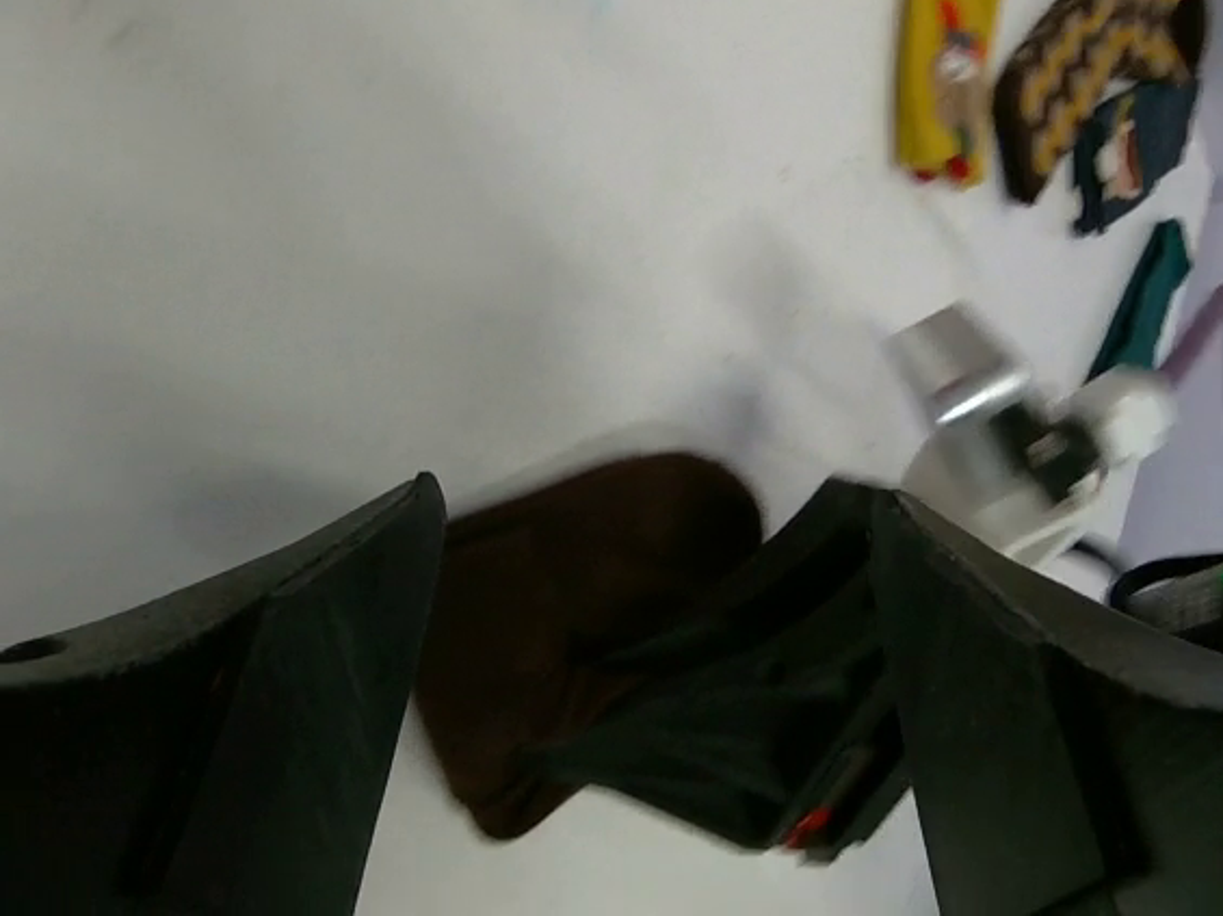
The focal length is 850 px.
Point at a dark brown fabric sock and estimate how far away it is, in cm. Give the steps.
Location: (579, 568)
Endpoints: (437, 755), (665, 455)
Size in the image = √((665 − 437)² + (755 − 455)²) = 377 px
Real size ≈ 11.2 cm
Distance from the camera = focal length × real size ÷ size in the image = 850 × 11.2 ÷ 377 = 25.3 cm
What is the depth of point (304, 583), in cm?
9.6
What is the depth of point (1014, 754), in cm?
8.3
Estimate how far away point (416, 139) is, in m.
0.215
